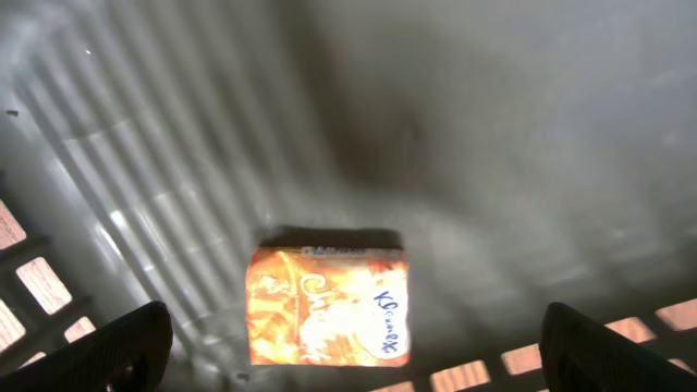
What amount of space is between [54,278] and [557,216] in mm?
242

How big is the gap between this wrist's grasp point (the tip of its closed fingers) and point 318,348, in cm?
7.7

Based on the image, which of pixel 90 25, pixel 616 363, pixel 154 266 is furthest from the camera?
pixel 154 266

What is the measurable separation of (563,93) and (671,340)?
0.123m

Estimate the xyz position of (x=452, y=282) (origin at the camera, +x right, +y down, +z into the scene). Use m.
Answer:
(0.053, 0.044, 0.181)

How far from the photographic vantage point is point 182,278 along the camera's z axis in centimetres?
18.6

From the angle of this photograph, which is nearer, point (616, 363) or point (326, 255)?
point (616, 363)

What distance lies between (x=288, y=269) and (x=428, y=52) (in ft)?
0.365

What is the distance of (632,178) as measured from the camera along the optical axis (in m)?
0.163

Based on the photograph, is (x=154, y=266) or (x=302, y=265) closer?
(x=302, y=265)

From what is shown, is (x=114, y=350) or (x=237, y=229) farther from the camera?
(x=237, y=229)

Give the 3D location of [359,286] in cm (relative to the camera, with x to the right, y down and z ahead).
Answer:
(0.5, 4.0, 15.6)

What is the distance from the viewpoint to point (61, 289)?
0.554 ft

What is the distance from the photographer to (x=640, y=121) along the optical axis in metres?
0.155

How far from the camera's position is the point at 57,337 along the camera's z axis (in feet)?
0.528

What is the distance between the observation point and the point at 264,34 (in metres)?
0.149

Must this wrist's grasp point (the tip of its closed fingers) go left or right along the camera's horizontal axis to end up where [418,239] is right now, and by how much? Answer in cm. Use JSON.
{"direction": "right", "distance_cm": 3.5}

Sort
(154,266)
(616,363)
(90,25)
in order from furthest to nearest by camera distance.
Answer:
(154,266), (90,25), (616,363)

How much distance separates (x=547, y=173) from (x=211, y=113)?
15.6 centimetres

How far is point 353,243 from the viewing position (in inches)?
6.94

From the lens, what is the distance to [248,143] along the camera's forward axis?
16.3 cm

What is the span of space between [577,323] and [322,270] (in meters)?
0.100

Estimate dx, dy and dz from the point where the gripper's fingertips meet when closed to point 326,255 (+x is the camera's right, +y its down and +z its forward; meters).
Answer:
(-0.010, -0.007, 0.064)

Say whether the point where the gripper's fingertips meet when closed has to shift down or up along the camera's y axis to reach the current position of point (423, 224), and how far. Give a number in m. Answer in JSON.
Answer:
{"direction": "up", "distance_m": 0.020}

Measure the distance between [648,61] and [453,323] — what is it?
14.9 centimetres

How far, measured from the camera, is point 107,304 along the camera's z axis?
185mm

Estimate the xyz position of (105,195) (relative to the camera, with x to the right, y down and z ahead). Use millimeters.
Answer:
(-121, -1, 173)
